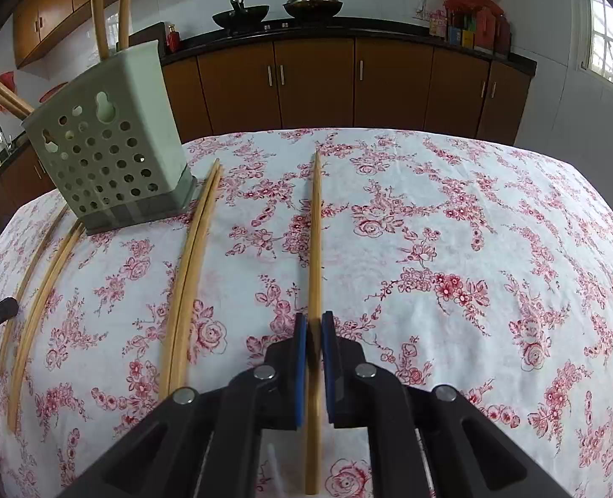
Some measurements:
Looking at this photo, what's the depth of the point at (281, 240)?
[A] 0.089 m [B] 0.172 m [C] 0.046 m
B
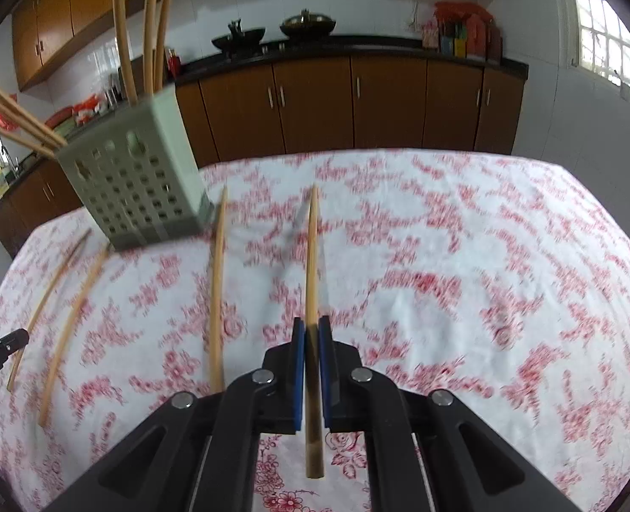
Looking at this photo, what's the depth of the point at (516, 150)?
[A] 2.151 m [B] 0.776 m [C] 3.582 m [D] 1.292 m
D
